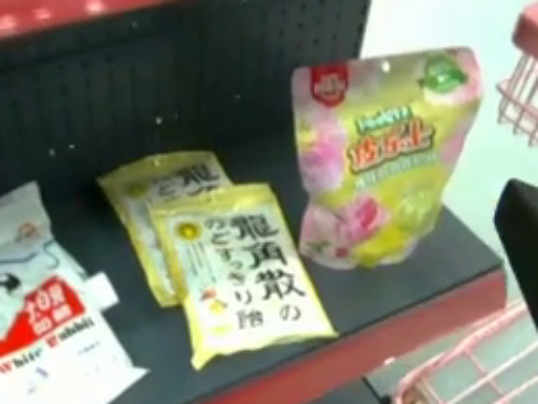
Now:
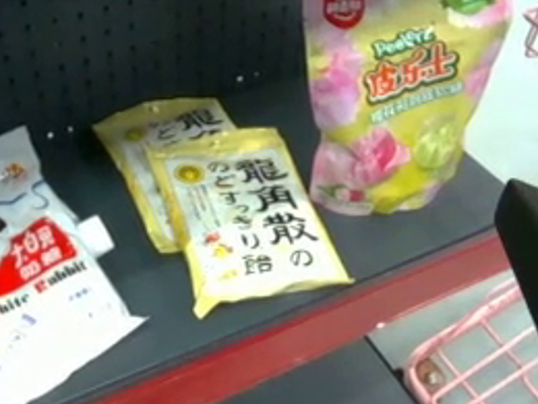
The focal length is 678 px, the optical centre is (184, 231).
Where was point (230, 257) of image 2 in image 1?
[225, 313]
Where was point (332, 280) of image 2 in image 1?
[318, 333]
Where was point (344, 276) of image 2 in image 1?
[329, 330]
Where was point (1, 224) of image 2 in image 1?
[15, 282]
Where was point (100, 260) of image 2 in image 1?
[106, 314]
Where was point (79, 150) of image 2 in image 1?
[85, 200]
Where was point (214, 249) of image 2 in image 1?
[210, 305]
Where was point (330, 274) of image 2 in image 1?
[316, 328]
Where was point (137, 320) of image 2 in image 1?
[140, 371]
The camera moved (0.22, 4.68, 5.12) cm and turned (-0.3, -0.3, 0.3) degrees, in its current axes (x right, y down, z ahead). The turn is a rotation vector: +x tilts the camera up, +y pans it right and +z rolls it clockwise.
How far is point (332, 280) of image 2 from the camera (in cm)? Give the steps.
In image 1: (318, 333)
Lens distortion: small
Corrected for the turn = (318, 333) rotated by (0.3, 0.3, -0.3) degrees = (322, 329)
Shift in y = 329 - 280 = 49 px
Pixels from centre = 329 - 231 = 98 px
Depth = (focal length × move down - pixels from centre × move ahead) / shift = (678 × 4.68 - 98 × 5.12) / 49 = (3173.04 - 501.76) / 49 = 2671.28 / 49 = 54.5 cm
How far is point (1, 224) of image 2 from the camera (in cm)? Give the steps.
In image 1: (15, 282)
Lens distortion: small
Corrected for the turn = (15, 282) rotated by (0.3, 0.3, -0.3) degrees = (19, 279)
Shift in y = 279 - 224 = 55 px
Pixels from centre = 279 - 231 = 48 px
Depth = (focal length × move down - pixels from centre × move ahead) / shift = (678 × 4.68 - 48 × 5.12) / 55 = (3173.04 - 245.76) / 55 = 2927.28 / 55 = 53.2 cm
